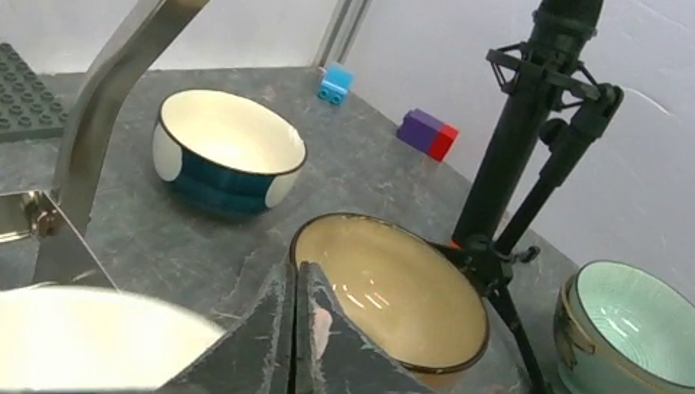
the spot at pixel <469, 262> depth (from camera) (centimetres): 51.1
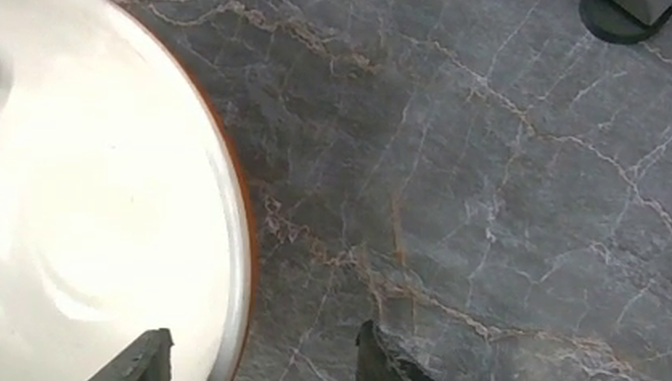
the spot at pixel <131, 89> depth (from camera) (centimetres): 15.7
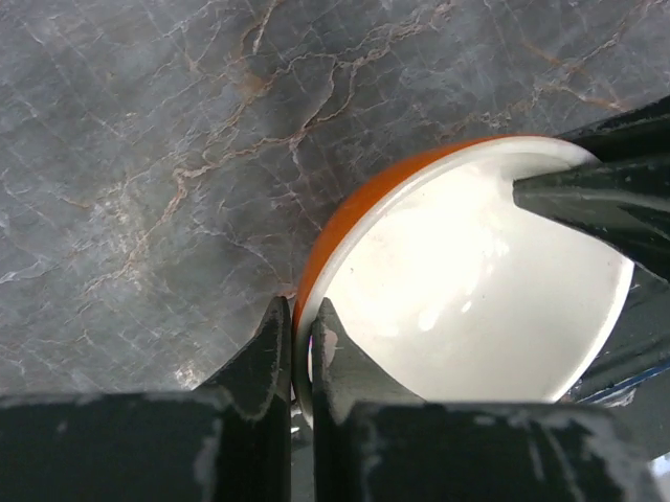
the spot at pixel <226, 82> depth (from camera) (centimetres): 17.6
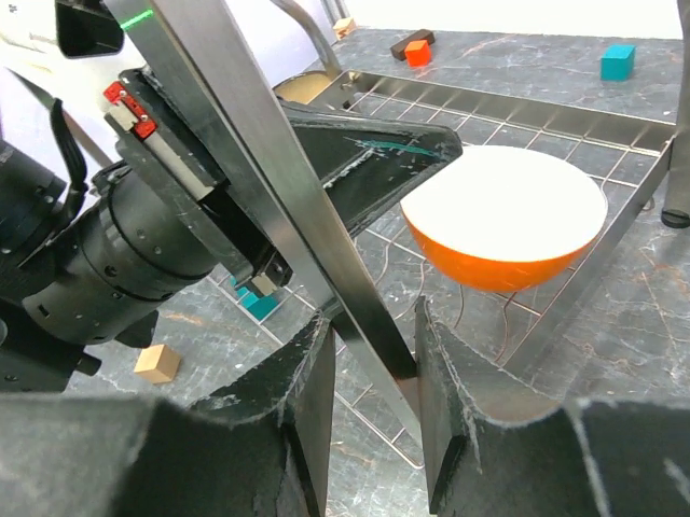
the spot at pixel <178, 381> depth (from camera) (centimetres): 43.5
